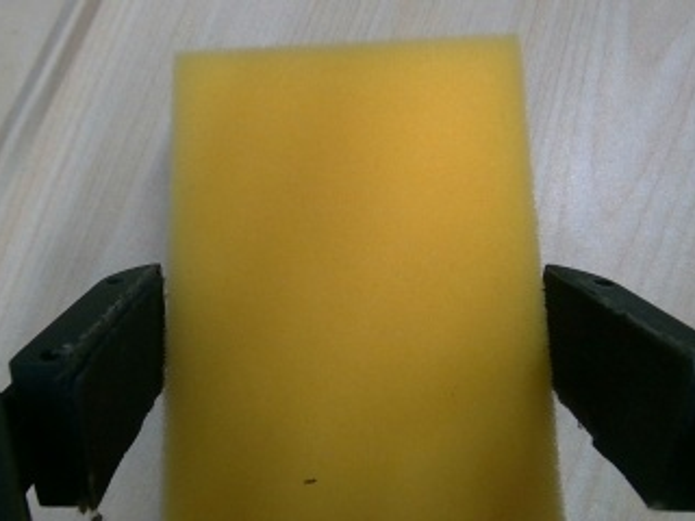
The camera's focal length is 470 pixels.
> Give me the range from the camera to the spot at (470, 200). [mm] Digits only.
90
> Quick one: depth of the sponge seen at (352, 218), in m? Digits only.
0.089
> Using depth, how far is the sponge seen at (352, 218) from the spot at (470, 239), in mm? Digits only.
22
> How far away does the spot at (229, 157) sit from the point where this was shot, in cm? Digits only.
9.0
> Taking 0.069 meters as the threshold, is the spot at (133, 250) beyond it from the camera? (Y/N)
Y
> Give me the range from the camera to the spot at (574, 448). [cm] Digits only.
11.7
